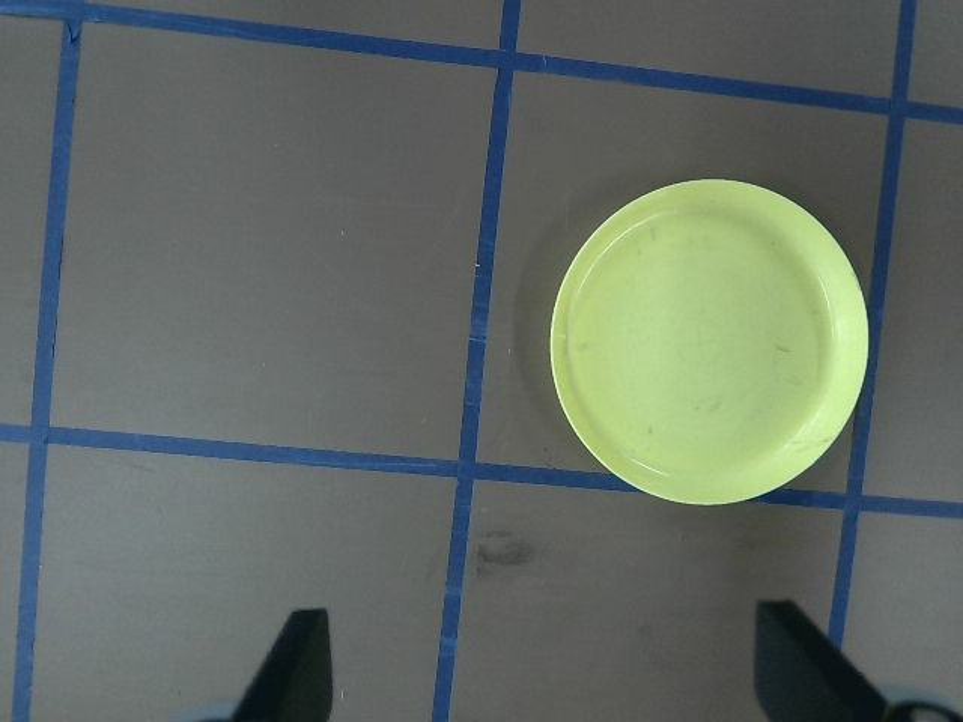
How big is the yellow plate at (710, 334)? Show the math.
Actual size ≈ 18.3 cm
Edge pixels: (657, 495), (760, 188)
Apparent size = sqrt((760 - 657)^2 + (495 - 188)^2) = 324 px
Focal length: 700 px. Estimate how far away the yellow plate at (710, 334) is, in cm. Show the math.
Depth = focal length * actual size / apparent size = 700 * 18.3 / 324 = 39.5 cm
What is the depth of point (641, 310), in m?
0.404
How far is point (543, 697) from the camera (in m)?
0.419
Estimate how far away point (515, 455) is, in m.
0.408
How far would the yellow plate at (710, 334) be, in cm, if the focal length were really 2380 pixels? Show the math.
Depth = focal length * actual size / apparent size = 2380 * 18.3 / 324 = 134.4 cm
